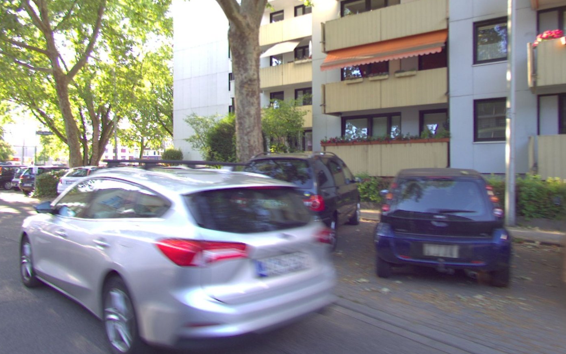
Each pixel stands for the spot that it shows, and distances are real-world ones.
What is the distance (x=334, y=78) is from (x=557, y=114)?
9.50 metres

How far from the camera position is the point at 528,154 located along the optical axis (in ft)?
44.9

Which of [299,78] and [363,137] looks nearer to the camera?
[363,137]

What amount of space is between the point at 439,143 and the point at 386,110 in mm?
3634

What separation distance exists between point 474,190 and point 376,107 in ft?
45.2

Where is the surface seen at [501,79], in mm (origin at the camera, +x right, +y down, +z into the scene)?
(7651, -3298, 14029)

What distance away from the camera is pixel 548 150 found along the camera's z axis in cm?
1190

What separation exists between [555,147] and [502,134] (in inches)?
95.5

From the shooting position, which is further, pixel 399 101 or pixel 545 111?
pixel 399 101

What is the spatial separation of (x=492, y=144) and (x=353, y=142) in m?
5.33

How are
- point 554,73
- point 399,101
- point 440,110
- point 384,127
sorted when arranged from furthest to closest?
1. point 384,127
2. point 440,110
3. point 399,101
4. point 554,73

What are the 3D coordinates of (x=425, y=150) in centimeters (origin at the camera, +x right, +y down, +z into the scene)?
(554, -101, 1566)

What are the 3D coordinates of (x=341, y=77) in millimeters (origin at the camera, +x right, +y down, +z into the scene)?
(2849, -4719, 19501)

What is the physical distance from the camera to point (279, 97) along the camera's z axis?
63.5 feet

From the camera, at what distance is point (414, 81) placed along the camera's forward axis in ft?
51.9

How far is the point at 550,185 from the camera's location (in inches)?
357

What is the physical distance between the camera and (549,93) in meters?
13.4

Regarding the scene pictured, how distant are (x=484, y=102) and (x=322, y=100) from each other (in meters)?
7.30

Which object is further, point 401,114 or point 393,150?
point 401,114

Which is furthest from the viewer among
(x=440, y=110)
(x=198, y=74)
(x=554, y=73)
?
(x=198, y=74)

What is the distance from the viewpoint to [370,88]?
16.8m

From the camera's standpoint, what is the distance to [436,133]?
15.3 m

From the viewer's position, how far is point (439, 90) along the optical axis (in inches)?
602
